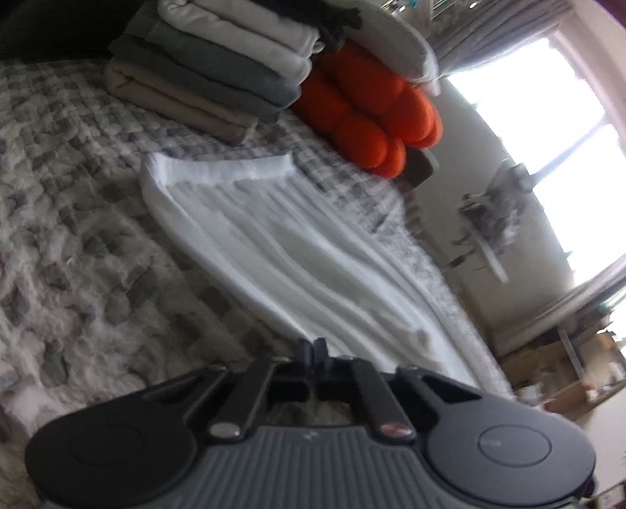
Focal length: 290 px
depth of the white garment at (282, 242)	24.3 cm.
the checked blanket at (78, 235) ↔ the white garment at (282, 242) distance	15.9 cm.
the checked blanket at (78, 235) distance from lens	13.3 cm.
the spot at (546, 334) observed depth	196.3 cm.
